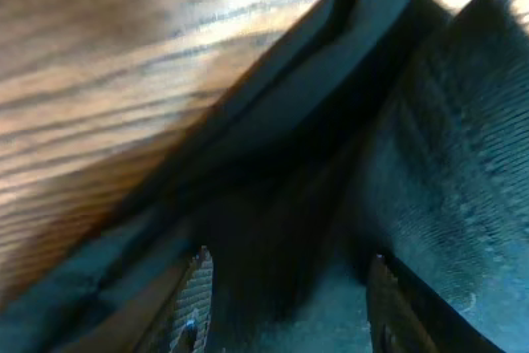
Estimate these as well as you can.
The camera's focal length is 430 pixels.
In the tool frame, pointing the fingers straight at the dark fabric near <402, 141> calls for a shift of 3 cm right and 2 cm up.
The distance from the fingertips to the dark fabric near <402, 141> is 4 cm.
